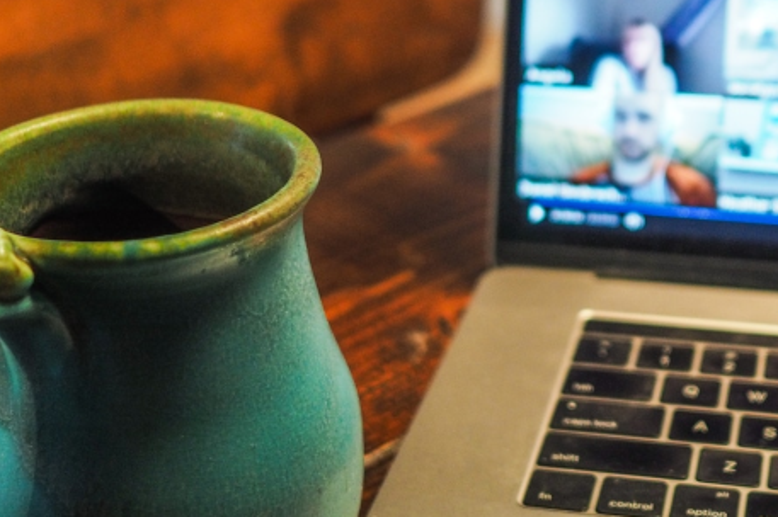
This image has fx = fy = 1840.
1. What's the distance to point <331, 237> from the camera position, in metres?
0.637 metres
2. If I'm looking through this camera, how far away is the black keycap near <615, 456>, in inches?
19.0 inches
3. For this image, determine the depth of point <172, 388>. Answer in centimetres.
40.0 centimetres
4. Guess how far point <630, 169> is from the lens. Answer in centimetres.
56.7 centimetres
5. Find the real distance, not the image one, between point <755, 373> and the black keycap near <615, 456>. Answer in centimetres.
5.4 centimetres
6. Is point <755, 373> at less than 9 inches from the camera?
no
